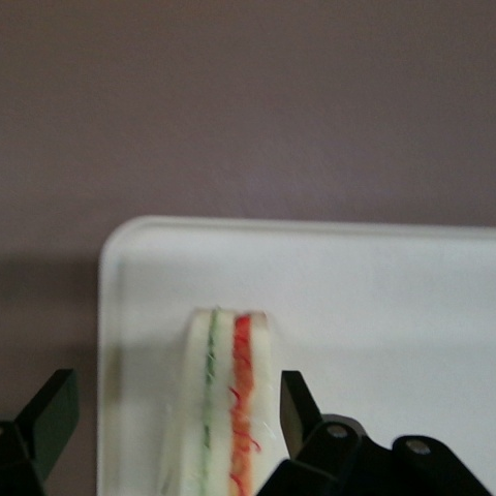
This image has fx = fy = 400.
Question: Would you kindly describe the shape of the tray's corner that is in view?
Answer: The corner is smoothly rounded.

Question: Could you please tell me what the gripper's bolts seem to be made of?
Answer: Metal

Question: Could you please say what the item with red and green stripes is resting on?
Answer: It is resting on a white tray.

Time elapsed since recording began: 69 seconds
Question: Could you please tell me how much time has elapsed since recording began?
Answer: 69 seconds have elapsed since recording began.

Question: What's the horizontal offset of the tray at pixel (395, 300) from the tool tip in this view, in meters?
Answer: right 0.142 meters

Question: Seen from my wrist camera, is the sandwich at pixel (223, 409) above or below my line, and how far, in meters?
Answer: down 0.042 meters

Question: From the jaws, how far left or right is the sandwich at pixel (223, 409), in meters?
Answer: right 0.019 meters

